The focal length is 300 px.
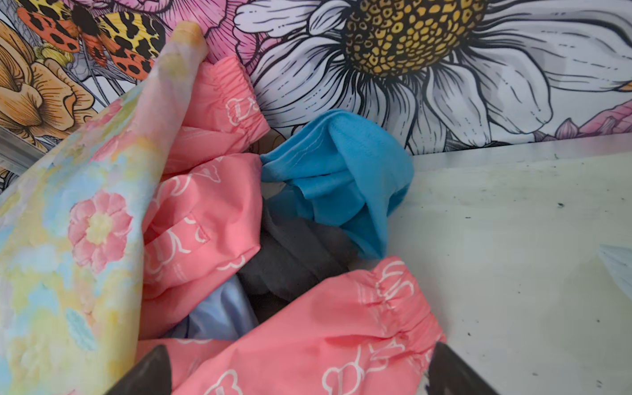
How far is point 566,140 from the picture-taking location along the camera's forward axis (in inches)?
11.05

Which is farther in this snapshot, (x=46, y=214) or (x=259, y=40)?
(x=259, y=40)

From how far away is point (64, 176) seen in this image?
0.208 m

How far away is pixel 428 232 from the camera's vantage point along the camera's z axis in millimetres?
275

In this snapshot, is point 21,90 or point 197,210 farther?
point 21,90

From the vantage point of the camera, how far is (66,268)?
0.178m

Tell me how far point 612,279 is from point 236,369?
25.0 cm

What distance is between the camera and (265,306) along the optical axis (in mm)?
228

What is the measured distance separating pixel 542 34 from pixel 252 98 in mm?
227

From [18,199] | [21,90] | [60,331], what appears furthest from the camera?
[21,90]

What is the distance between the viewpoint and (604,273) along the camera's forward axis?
0.216m

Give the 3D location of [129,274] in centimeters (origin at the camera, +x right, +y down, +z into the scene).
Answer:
(-10.9, 4.2, 16.9)

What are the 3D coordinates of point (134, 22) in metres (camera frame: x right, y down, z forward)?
(-0.164, -0.147, 0.257)

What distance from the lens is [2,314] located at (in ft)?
0.596

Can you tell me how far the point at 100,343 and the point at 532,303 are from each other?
28.0 centimetres

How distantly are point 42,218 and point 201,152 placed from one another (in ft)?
0.383

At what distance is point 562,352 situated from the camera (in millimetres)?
206

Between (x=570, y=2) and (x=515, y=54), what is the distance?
0.126 ft

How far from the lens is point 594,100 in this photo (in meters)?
0.248

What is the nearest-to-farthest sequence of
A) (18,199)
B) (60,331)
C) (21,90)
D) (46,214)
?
(60,331)
(46,214)
(18,199)
(21,90)

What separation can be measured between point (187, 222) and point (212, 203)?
20 mm

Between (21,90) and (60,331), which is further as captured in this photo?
(21,90)

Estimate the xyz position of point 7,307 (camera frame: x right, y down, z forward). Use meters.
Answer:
(-0.197, 0.065, 0.181)
